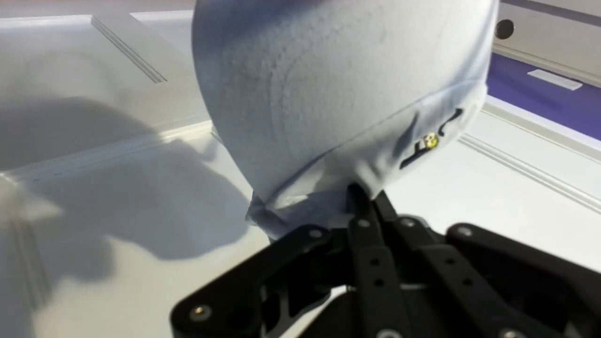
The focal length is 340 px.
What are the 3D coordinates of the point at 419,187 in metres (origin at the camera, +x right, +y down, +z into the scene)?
(0.169, 0.024, 0.499)

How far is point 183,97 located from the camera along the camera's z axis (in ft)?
2.09

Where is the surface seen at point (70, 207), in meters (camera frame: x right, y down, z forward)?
(-0.276, 0.044, 0.408)

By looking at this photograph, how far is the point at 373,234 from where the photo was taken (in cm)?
12.0

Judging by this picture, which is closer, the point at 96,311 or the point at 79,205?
the point at 96,311

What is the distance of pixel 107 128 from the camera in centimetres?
53.4

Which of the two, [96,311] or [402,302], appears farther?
[96,311]

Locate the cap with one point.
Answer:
(328, 84)

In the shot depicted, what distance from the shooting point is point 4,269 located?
33.8 centimetres

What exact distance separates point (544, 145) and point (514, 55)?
23.37 inches

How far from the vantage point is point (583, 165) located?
0.58 metres

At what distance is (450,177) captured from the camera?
0.53 meters

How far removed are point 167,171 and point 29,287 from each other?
0.646 feet

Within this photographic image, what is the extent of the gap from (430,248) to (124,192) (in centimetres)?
42.3

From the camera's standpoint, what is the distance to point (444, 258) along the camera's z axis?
0.326ft

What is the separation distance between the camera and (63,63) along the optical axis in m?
0.76

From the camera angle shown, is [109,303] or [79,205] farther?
[79,205]

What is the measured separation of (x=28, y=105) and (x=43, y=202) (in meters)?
0.28
